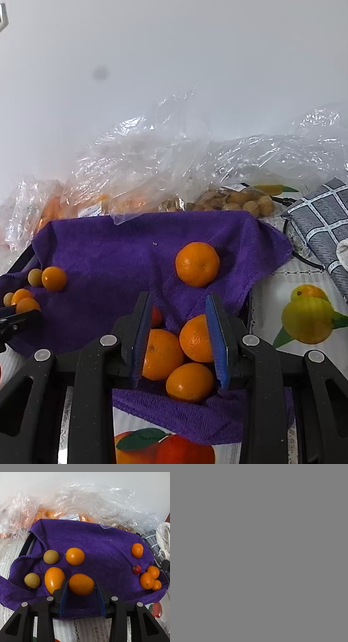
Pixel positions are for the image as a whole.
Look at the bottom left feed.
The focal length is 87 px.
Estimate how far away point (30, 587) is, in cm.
10.9
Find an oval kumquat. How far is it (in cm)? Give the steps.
Location: (81, 584)
Opposite edges: (69, 580), (93, 589)
Size in the image = sqrt((93 - 69)^2 + (589 - 580)^2) = 26 px
Actual size: about 3.4 cm
Distance = focal length * actual size / size in the image = 87 * 3.4 / 26 = 11.4 cm
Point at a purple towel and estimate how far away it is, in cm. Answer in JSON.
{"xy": [97, 541], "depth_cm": 22.8}
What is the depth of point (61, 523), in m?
0.20
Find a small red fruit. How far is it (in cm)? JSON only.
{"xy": [136, 569], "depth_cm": 17.1}
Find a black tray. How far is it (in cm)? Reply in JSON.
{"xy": [26, 545], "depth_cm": 13.9}
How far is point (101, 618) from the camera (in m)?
0.11
